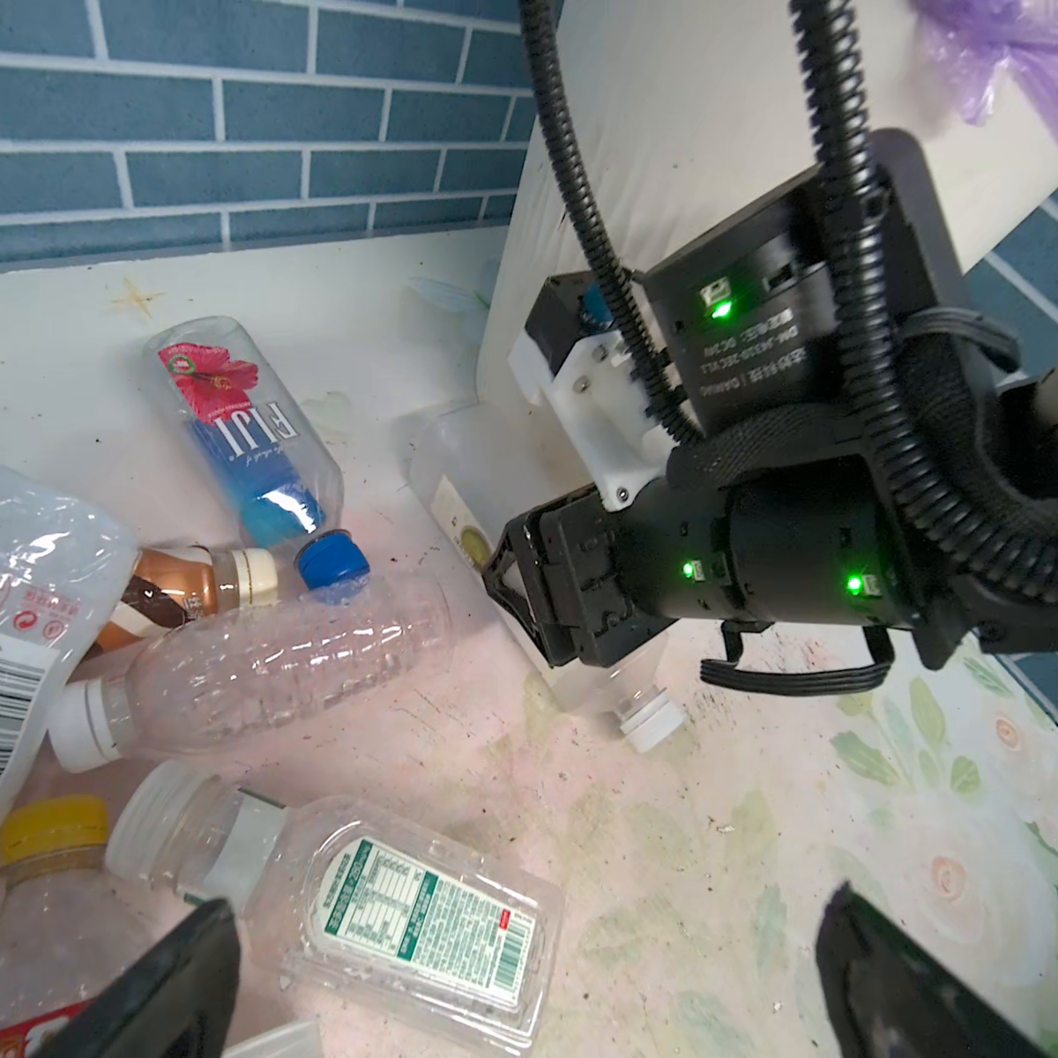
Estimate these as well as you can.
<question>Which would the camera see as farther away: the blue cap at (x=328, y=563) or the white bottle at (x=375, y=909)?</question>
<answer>blue cap</answer>
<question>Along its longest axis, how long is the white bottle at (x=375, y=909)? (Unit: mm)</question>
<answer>165</answer>
